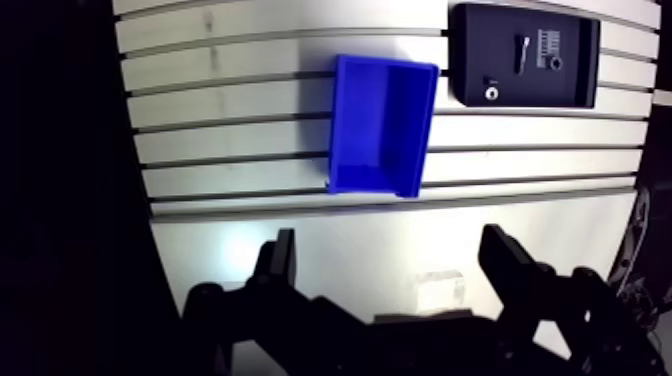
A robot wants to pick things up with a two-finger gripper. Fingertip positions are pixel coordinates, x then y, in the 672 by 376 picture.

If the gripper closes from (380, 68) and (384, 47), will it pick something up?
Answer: Yes

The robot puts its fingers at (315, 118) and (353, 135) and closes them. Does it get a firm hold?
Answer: Yes

